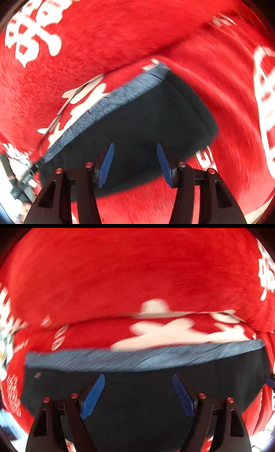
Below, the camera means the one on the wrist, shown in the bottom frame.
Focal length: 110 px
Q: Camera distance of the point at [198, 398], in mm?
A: 68
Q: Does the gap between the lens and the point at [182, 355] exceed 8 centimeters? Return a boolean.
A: true
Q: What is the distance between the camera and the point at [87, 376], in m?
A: 0.171
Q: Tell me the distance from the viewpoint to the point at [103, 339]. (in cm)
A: 19.4
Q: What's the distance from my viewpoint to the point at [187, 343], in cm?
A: 17.8
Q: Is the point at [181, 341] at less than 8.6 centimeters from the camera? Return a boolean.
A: false
